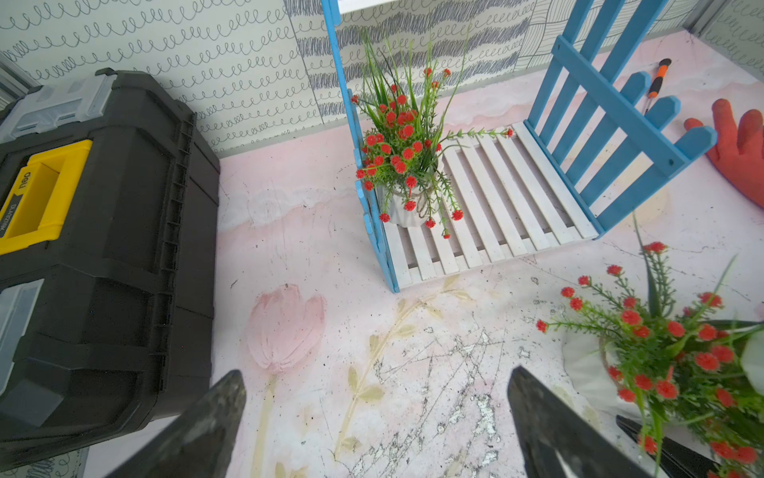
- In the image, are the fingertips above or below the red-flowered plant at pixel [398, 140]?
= below
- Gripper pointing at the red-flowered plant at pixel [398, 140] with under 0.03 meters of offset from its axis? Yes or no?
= no
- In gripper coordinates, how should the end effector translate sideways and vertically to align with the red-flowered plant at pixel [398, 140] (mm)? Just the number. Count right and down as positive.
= 19, -48
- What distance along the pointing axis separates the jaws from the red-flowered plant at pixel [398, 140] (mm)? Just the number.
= 192
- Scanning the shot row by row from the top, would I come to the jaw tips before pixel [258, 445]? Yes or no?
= yes
